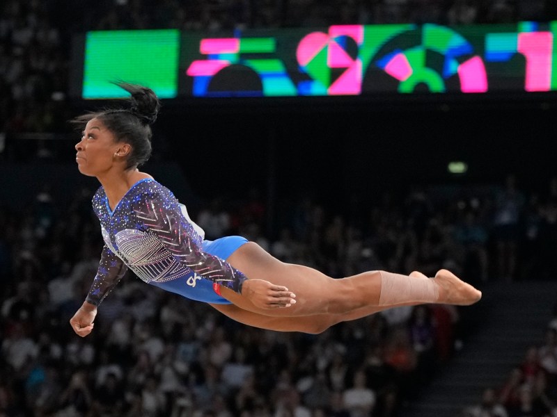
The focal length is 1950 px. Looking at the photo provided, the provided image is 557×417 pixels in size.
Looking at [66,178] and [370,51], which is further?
[66,178]

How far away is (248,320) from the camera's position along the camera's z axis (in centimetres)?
1046

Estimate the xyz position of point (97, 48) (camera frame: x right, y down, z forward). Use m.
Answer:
(-2.27, -2.00, 24.36)

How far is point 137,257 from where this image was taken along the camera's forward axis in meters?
9.66

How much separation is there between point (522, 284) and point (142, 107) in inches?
587

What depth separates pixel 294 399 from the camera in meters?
19.6

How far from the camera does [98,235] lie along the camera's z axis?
25376mm

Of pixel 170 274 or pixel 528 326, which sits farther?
pixel 528 326

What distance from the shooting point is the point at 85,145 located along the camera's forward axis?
9.45m

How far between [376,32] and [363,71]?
19.8 inches

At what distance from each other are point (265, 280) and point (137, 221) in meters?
0.68

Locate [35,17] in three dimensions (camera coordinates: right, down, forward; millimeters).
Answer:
(-3803, -2998, 30486)

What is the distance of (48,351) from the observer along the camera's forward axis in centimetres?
2249

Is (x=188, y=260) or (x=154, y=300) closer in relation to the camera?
(x=188, y=260)

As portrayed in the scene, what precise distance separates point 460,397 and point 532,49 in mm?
4134

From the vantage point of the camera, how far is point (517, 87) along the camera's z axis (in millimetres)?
22780

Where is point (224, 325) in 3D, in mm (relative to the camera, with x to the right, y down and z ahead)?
(-621, 1350, 22438)

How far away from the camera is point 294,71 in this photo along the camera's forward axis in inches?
927

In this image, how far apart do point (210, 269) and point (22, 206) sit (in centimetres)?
2073

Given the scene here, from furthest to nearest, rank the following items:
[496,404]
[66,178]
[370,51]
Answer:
[66,178] → [370,51] → [496,404]

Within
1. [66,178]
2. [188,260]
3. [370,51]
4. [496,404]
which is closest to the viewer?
[188,260]

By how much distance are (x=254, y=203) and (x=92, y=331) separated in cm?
434

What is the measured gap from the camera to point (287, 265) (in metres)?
9.92
